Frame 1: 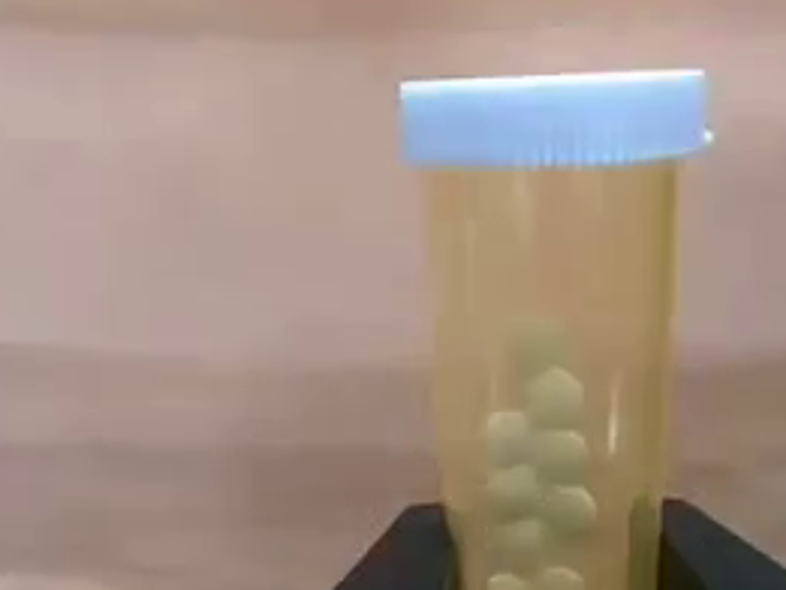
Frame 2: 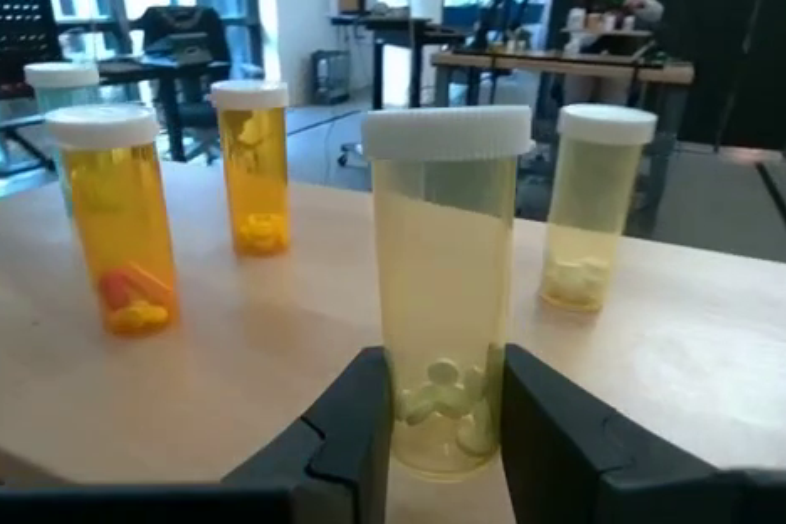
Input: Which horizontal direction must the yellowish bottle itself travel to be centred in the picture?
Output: right
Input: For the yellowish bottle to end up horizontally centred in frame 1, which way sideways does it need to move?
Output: left
